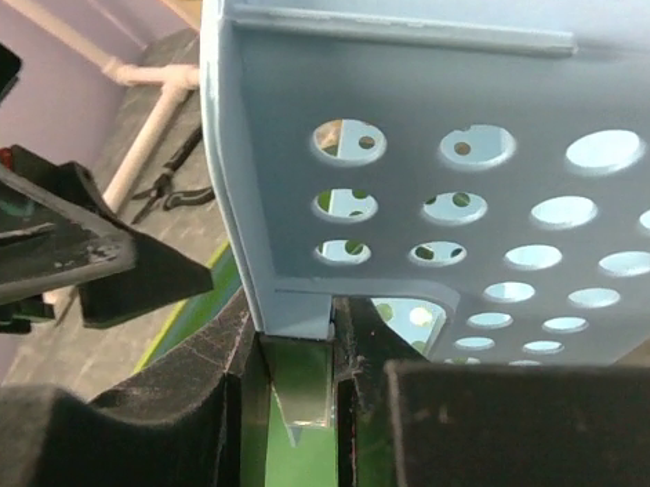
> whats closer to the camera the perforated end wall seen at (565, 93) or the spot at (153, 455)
the spot at (153, 455)
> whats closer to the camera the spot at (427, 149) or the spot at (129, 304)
the spot at (427, 149)
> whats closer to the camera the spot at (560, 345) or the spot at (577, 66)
the spot at (577, 66)
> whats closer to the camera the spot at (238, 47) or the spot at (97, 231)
the spot at (238, 47)
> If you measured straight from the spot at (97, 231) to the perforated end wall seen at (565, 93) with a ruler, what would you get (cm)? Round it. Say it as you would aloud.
twenty-one centimetres
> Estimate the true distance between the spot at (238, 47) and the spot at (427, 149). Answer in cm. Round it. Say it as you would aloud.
three centimetres
